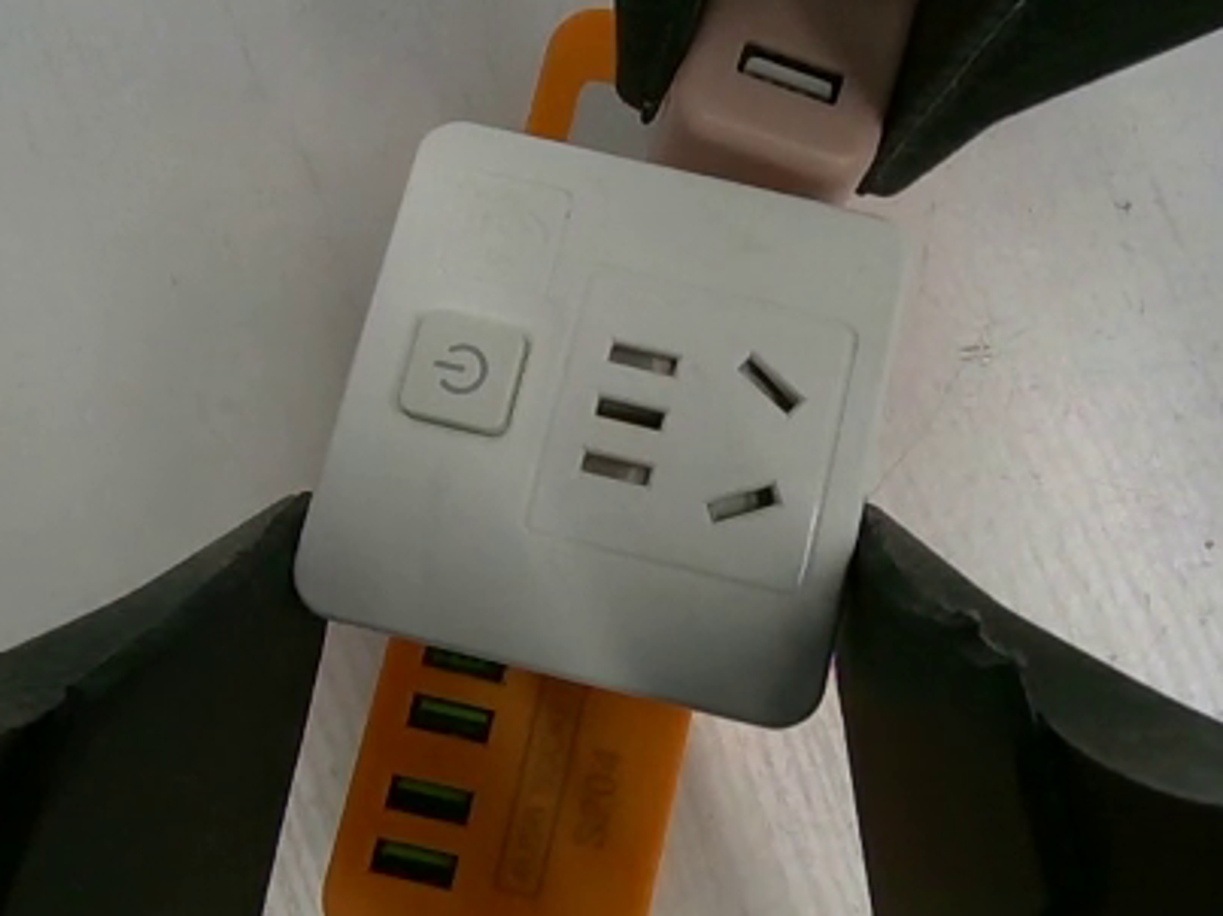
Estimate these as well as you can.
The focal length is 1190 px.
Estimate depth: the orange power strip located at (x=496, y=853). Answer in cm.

roughly 15.9 centimetres

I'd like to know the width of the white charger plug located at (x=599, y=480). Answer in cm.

roughly 5.7 centimetres

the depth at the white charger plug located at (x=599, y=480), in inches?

roughly 5.1 inches

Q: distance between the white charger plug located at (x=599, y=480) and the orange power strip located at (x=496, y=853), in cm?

roughly 6.2 centimetres

